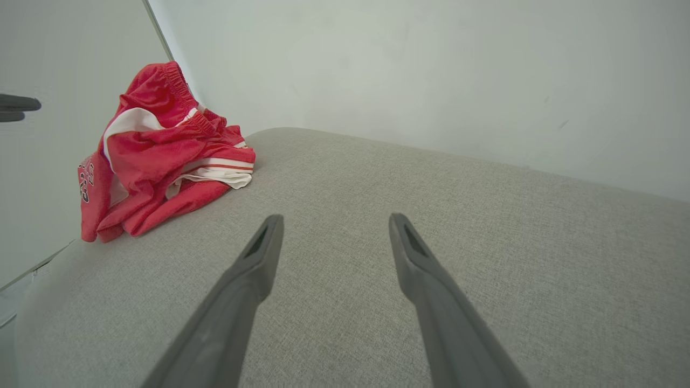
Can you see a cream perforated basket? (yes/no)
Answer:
no
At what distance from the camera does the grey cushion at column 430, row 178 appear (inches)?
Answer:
I'd estimate 11.8 in.
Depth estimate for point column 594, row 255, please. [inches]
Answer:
It's 7.5 in away.
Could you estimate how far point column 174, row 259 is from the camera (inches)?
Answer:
It's 10.2 in away.
